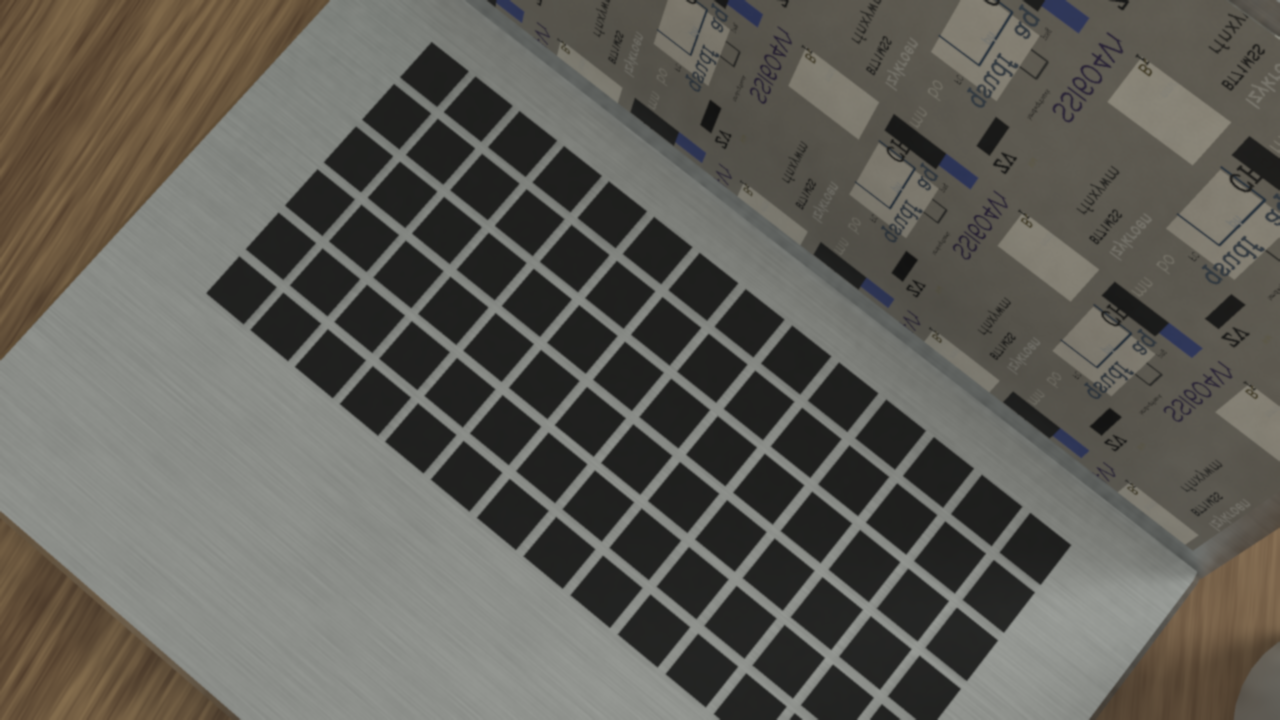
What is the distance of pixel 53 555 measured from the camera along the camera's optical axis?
21.86 inches

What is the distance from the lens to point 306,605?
552 millimetres

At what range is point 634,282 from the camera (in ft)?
1.880

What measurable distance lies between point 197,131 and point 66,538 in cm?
14.2

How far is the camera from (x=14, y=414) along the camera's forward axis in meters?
0.565

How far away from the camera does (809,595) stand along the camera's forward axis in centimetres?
55.2

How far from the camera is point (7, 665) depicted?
1.838 feet

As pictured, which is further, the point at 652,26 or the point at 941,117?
the point at 652,26

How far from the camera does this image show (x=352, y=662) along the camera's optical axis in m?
0.549

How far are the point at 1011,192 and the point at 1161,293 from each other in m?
0.048

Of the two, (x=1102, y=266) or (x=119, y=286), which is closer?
(x=1102, y=266)

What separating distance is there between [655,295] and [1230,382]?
0.597ft

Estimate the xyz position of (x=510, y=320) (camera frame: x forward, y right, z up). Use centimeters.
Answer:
(57.1, -4.1, 1.3)

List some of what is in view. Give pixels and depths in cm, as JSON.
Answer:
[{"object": "laptop", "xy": [679, 361], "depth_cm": 56.9}]

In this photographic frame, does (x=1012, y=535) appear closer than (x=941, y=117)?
No

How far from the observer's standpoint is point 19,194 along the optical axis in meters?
0.592

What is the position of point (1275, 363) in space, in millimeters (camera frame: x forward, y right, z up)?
(464, 165, -1)

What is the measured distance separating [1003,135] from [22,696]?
0.344 m
